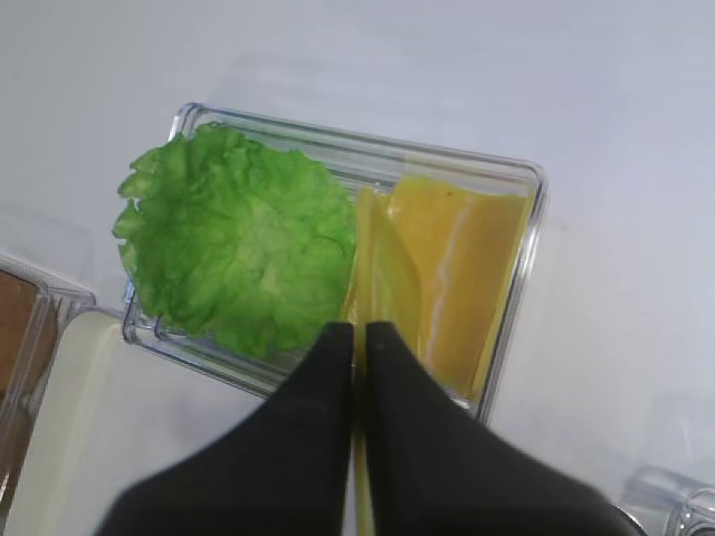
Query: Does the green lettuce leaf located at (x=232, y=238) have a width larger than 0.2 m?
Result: no
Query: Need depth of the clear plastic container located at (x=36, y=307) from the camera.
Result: approx. 0.389 m
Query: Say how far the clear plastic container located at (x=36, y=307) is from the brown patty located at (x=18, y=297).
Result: approx. 0.017 m
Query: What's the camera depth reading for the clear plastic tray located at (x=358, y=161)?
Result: approx. 0.324 m
